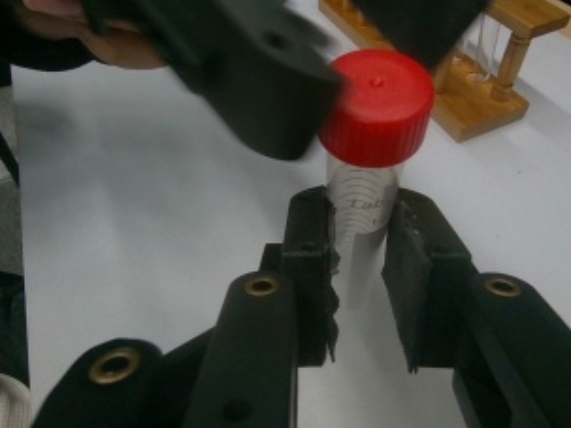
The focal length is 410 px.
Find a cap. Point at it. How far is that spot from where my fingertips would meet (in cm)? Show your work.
Where the fingertips would meet: at (350, 232), depth ≈ 11.2 cm
Cap: at (372, 131), depth ≈ 6.2 cm
Ahead = object depth − fingertip depth = 6.2 − 11.2 = -5.0 cm
Right of the fingertips ≈ -0.1 cm
Down from the fingertips ≈ -1.9 cm
Total distance = √(ahead² + right² + down²) = √((-5.0)² + (-0.1)² + (-1.9)²) = 5.3 cm
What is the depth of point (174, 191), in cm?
28.4
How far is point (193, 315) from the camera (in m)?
0.23
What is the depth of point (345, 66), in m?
0.07
